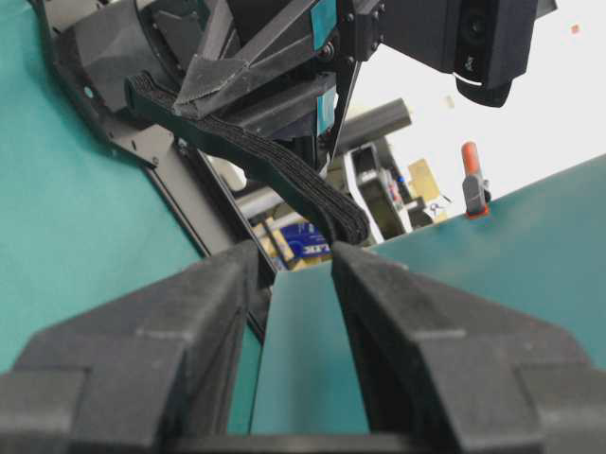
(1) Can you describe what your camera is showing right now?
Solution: A black robotic arm and a long black strip are seen above teal surfaces, with some equipment and an orange-and-grey object in the background and dark gripper fingers blurred in the foreground.
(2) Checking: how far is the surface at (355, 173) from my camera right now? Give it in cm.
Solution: 237 cm.
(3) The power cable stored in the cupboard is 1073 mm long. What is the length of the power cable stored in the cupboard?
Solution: The power cable is 1073 mm long.
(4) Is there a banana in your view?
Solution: No, there isn't.
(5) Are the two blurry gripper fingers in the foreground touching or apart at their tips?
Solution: Their tips are apart.
